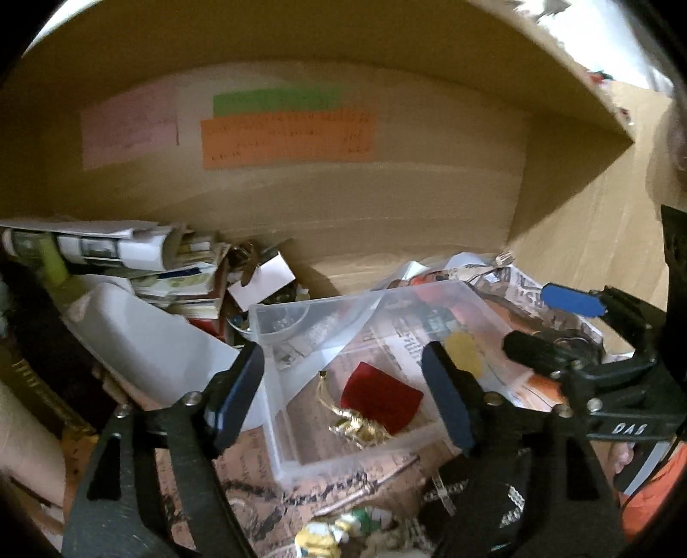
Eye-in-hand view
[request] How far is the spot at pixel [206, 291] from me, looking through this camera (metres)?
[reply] Approximately 0.211 metres.
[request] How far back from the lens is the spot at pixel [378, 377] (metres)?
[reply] Looks like 0.260 metres.
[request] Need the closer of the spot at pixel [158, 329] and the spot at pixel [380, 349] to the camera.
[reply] The spot at pixel [158, 329].
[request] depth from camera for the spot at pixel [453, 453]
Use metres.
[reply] I'd estimate 0.194 metres.
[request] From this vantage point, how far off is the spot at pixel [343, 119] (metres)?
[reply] Depth: 0.278 metres.
